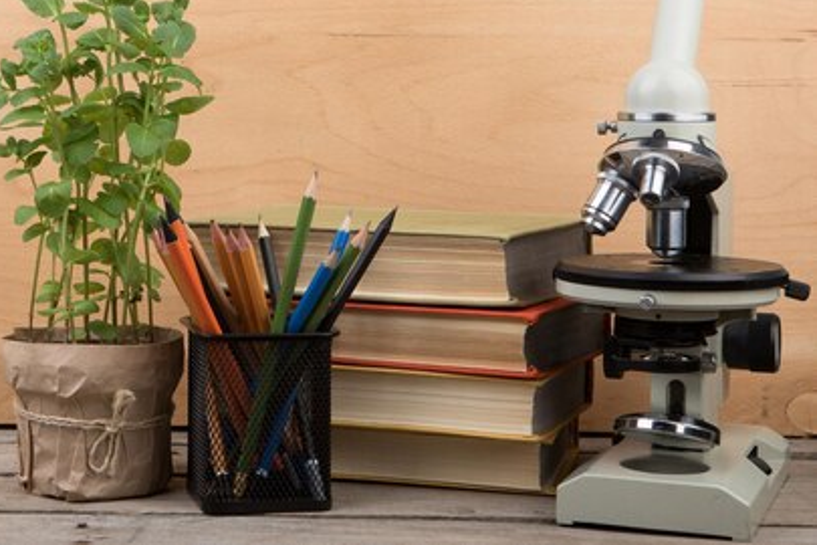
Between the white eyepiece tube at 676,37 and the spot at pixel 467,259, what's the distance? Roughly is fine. About 0.2 metres apart.
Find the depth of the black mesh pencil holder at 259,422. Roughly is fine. Close to 1.4 metres.
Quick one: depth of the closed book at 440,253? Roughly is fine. It's about 1.4 metres away.
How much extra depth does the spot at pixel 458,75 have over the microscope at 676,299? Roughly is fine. About 0.3 metres.
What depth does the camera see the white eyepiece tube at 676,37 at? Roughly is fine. 1.4 metres or so.
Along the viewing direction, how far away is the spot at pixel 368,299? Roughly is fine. About 1.4 metres from the camera.
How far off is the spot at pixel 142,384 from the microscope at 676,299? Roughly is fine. Just about 0.3 metres.
